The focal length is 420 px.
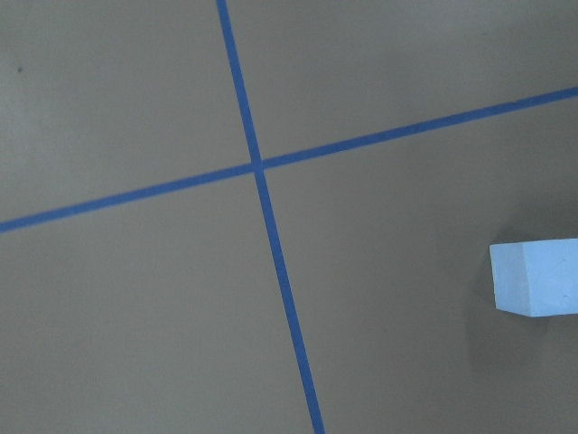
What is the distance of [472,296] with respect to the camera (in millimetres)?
408

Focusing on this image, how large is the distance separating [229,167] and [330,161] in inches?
3.96

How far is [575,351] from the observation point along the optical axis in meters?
0.403

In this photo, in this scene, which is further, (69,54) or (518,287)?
(69,54)

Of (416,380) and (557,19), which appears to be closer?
(416,380)

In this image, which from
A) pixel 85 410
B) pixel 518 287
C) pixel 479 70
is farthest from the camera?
pixel 479 70

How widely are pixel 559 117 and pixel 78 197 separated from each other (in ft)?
1.609

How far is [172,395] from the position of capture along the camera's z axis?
401 millimetres

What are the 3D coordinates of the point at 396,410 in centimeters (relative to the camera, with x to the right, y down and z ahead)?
(10.3, 18.3, 39.9)

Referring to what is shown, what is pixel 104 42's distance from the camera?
430 mm

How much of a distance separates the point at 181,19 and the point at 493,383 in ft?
1.565

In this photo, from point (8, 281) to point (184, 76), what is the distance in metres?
0.268

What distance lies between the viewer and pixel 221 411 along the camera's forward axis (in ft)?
1.309

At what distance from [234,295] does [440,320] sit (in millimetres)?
201

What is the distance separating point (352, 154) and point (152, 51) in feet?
0.755

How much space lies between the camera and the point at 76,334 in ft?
1.332

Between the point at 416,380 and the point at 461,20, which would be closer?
the point at 416,380

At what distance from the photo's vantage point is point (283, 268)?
1.347ft

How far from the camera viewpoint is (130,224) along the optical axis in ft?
1.361

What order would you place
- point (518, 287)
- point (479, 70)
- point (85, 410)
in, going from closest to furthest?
point (518, 287) < point (85, 410) < point (479, 70)

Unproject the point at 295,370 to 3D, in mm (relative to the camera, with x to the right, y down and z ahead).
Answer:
(6, 145, 402)

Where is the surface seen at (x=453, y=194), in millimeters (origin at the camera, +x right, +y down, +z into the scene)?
(164, -24, 416)

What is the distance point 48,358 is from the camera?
0.404 metres
